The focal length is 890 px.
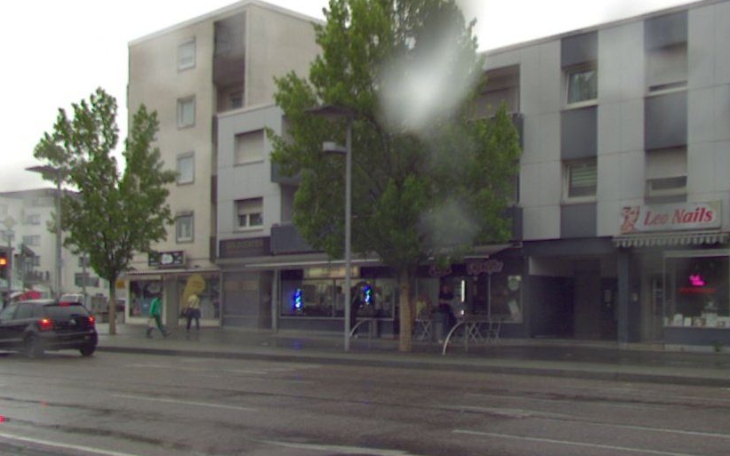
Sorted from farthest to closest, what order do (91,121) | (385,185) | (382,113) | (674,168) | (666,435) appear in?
(91,121)
(385,185)
(674,168)
(382,113)
(666,435)

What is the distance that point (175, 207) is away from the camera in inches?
1710

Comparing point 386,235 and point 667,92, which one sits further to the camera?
point 667,92

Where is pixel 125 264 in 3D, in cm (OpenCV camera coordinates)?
(-962, 142, 3530)

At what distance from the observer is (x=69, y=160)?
34853mm

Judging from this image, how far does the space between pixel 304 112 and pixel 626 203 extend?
9.46m

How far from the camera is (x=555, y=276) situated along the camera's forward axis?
2869 centimetres

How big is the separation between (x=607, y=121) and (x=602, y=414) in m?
16.2

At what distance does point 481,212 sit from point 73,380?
35.3 feet

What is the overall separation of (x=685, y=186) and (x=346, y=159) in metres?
9.45

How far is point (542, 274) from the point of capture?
28.1 m

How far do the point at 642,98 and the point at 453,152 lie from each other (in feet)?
20.5

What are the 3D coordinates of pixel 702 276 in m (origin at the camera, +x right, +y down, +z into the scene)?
(10.94, 1.56, 29.15)

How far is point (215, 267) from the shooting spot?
125ft

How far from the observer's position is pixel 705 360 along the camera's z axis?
2312cm

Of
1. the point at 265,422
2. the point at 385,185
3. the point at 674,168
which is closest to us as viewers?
the point at 265,422

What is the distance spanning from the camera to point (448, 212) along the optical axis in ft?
74.3

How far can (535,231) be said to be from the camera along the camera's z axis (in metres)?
27.4

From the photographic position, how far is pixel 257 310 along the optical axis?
36.2m

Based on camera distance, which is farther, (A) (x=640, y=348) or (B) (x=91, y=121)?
(B) (x=91, y=121)

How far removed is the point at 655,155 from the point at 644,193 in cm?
107

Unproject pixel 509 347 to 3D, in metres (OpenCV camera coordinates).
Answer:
(4.52, 3.64, 27.87)

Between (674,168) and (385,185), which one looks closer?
(674,168)
